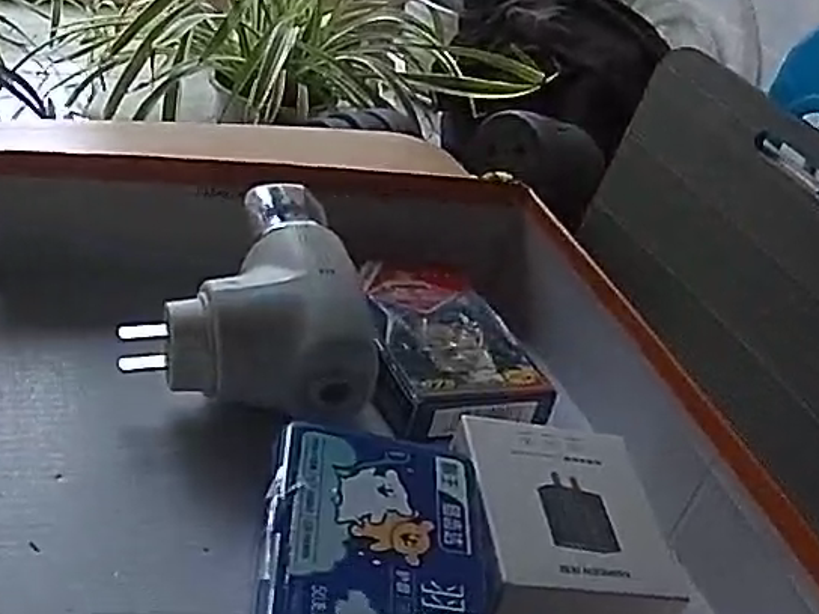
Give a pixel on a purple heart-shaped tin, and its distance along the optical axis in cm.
Purple heart-shaped tin not found
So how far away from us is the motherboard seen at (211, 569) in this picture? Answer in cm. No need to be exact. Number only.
Motherboard not visible
Locate a white charger box and estimate the distance from the camera (cm).
(574, 513), 31 centimetres
Find a blue carton and give the pixel.
(378, 544)
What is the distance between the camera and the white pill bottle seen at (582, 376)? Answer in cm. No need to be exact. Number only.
White pill bottle not visible
Locate an orange-rimmed tray with one point.
(611, 310)
